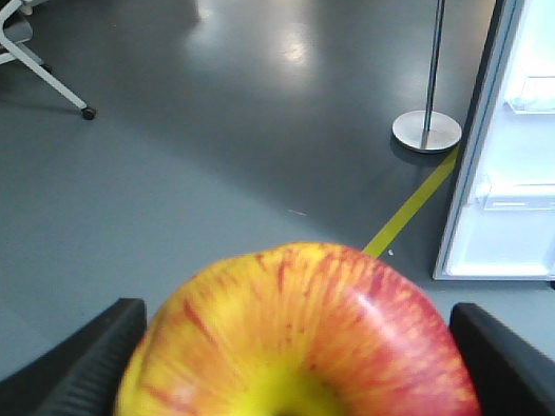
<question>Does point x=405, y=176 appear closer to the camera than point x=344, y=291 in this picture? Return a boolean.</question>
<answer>False</answer>
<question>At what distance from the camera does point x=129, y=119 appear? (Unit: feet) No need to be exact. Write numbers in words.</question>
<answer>Eight feet</answer>
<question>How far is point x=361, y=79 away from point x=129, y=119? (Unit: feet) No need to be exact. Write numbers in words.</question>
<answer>Four feet</answer>
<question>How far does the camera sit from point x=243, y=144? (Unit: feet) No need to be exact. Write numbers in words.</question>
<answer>Seven feet</answer>
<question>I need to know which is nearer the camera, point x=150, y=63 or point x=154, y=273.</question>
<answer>Point x=154, y=273</answer>
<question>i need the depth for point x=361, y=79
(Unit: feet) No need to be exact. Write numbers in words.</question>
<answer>Eight feet</answer>
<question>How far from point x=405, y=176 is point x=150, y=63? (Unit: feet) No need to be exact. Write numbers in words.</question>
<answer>Five feet</answer>
